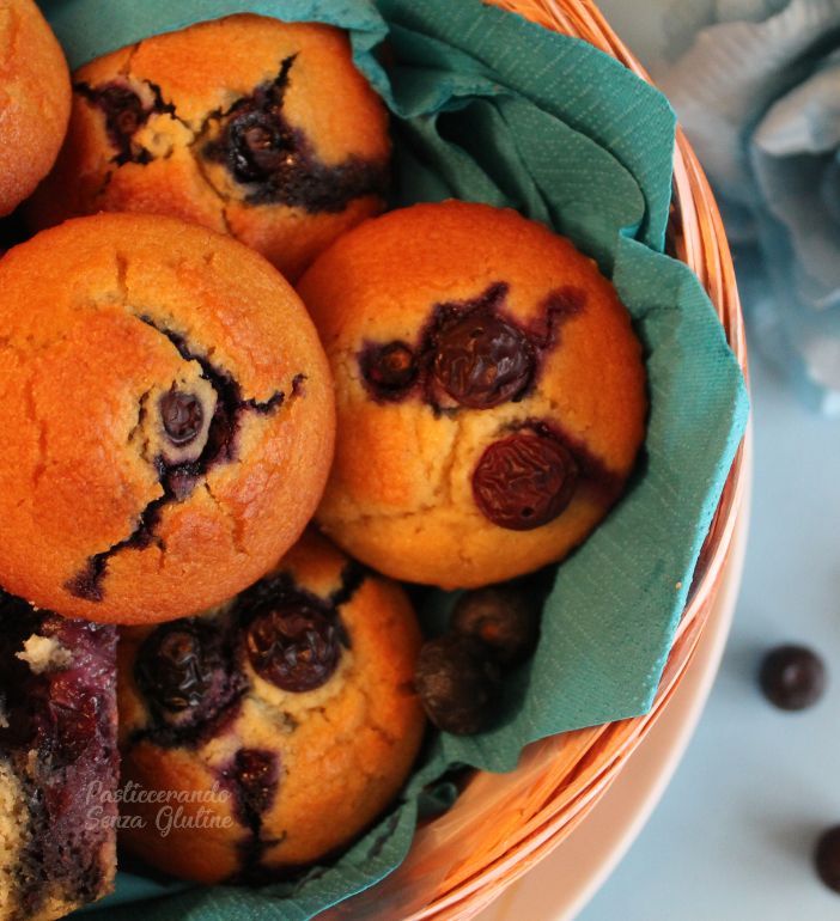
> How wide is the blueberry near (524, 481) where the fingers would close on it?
16mm
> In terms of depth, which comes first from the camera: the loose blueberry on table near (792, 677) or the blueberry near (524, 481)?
the blueberry
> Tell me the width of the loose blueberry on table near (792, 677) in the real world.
13mm
